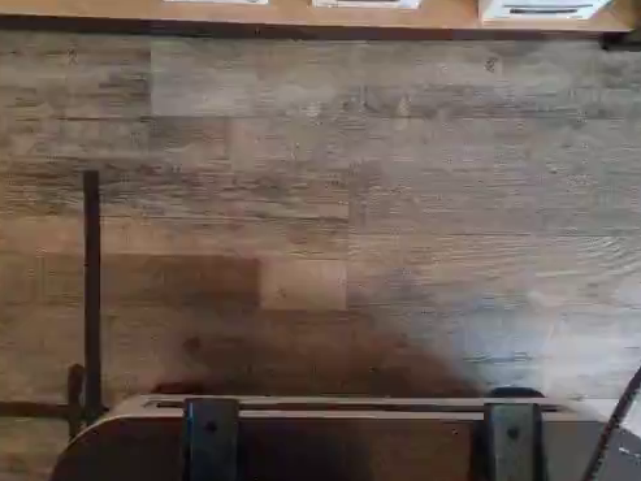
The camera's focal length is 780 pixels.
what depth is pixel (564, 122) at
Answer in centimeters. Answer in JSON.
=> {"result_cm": 96.9}
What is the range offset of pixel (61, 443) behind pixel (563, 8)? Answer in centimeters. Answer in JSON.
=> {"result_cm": 12.8}
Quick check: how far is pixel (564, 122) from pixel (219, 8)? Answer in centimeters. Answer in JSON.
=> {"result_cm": 43.7}
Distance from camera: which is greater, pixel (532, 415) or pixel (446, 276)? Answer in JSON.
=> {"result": "pixel (446, 276)"}
